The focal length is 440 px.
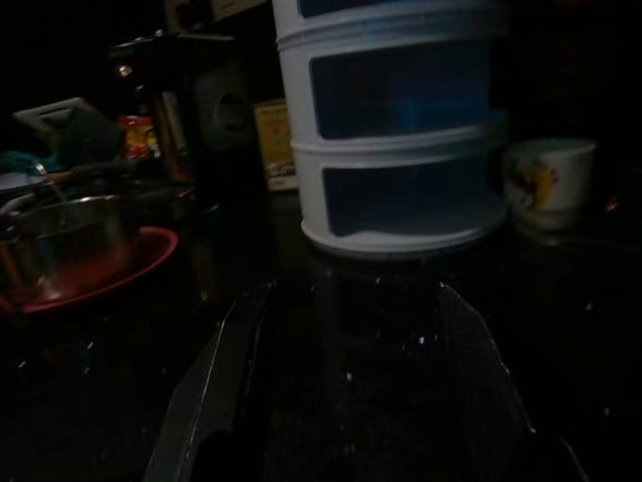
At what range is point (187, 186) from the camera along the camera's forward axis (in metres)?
0.66

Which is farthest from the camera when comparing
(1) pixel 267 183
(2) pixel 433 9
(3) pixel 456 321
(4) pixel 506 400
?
(1) pixel 267 183

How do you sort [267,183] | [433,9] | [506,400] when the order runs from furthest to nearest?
1. [267,183]
2. [433,9]
3. [506,400]

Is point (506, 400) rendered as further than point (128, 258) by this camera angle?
No

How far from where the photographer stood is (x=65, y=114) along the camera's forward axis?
1.11m

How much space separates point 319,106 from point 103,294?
26.0 centimetres

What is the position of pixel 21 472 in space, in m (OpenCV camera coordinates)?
(-0.152, 0.118, 0.227)

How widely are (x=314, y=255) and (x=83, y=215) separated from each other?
26.1 centimetres

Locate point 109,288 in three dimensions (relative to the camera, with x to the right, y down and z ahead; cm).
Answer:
(-19.1, 4.3, 39.9)

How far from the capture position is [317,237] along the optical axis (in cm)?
45.1

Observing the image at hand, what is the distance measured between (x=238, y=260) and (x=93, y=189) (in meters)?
0.47

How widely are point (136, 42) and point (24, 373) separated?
432 millimetres

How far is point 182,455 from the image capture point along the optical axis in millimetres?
63

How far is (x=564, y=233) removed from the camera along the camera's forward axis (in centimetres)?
41.0

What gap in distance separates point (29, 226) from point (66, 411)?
0.28 meters

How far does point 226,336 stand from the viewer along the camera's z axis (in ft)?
0.27

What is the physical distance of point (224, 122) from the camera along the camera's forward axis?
65.2cm

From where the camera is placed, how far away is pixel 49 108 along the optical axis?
3.600 ft

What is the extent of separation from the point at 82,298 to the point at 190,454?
0.38m

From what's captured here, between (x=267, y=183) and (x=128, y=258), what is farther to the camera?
(x=267, y=183)

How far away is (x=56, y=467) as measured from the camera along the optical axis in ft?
0.74

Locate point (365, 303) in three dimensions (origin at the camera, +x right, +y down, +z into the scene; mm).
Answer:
(35, 48, 345)

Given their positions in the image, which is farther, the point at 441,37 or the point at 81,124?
the point at 81,124
